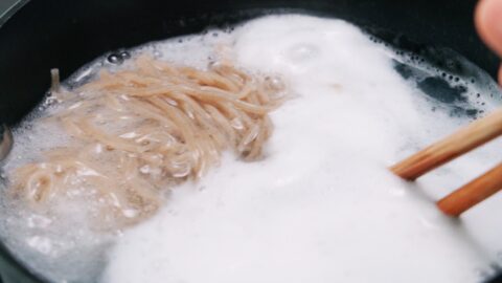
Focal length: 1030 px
Operator: distance from camera to the soba noodle at (147, 135)? Roughly is fine.
Robot: 442 mm
